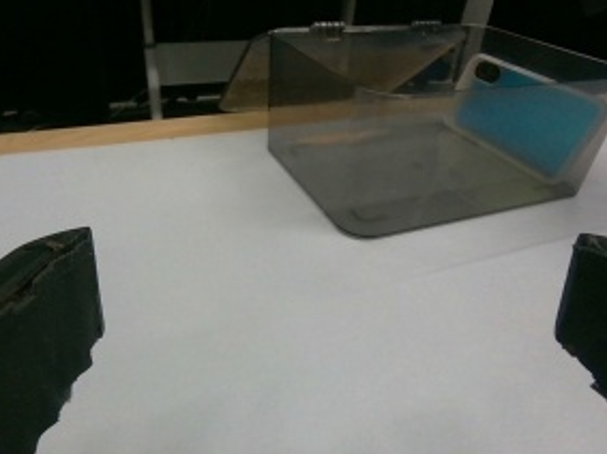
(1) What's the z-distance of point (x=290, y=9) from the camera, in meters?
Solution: 1.856
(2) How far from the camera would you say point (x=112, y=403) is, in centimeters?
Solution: 19.7
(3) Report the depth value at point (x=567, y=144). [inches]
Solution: 13.6
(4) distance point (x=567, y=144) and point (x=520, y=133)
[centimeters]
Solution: 5.4
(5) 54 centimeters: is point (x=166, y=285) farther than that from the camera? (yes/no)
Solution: No.
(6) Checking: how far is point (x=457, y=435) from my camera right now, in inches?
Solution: 7.9
